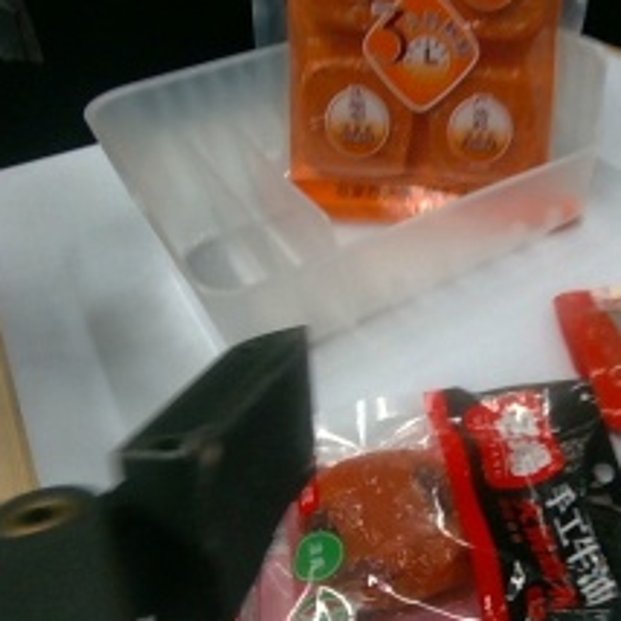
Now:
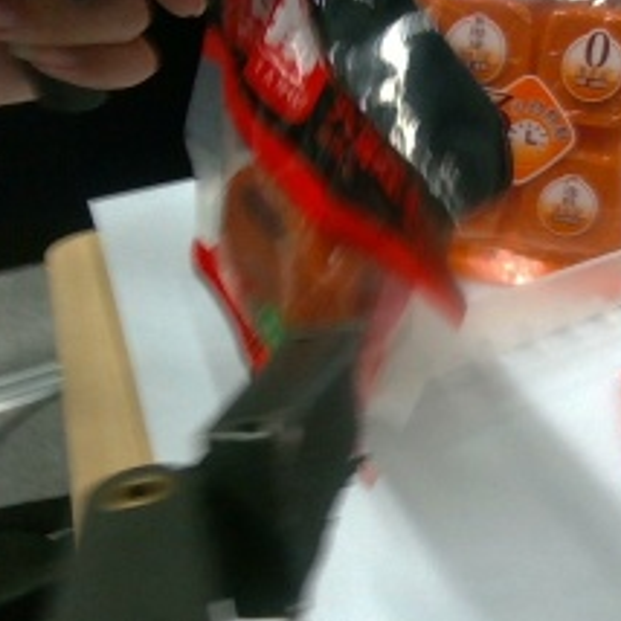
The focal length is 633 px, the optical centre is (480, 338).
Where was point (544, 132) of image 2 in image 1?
[443, 48]
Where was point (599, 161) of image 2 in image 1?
[508, 77]
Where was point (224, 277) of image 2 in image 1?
moved
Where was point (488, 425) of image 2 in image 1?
[408, 369]
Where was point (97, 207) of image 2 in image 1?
out of view
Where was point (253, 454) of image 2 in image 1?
on the gripper
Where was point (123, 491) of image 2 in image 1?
on the gripper
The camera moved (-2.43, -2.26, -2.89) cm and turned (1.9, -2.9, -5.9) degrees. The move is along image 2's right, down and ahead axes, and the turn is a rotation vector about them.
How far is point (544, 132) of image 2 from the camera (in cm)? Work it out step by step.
Same point in image 1: (443, 48)
Lens distortion: small
Without the rotation = (443, 48) rotated by (-1.9, 2.9, 5.9) degrees = (504, 73)
Shift in y = 73 - 132 = -59 px
Pixels from centre = 73 - 338 = -265 px
Depth = (focal length * move down - pixels from centre * move ahead) / shift = (633 * (-2.26) - (-265) * (-2.89)) / (-59) = (-1430.58 - 765.85) / (-59) = -2196.43 / (-59) = 37.2 cm
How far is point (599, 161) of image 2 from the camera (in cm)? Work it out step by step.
Same point in image 1: (508, 77)
Lens distortion: small
Without the rotation = (508, 77) rotated by (-1.9, 2.9, 5.9) degrees = (565, 106)
Shift in y = 106 - 161 = -55 px
Pixels from centre = 106 - 338 = -232 px
Depth = (focal length * move down - pixels from centre * move ahead) / shift = (633 * (-2.26) - (-232) * (-2.89)) / (-55) = (-1430.58 - 670.48) / (-55) = -2101.06 / (-55) = 38.2 cm
